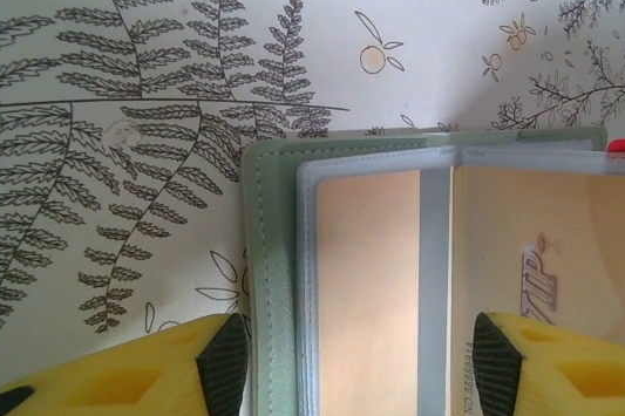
Q1. Would driving the gripper straight ahead miss the card holder at pixel (423, 183) by a margin greater than 4.6 cm? Reply YES or NO.
A1. NO.

Q2. Along the camera's axes, how far is it from the card holder at pixel (423, 183) to the beige card at pixel (366, 213) in each of left/right, up/down and forward/back?
A2. 1.7 cm left, 0.8 cm down, 1.0 cm back.

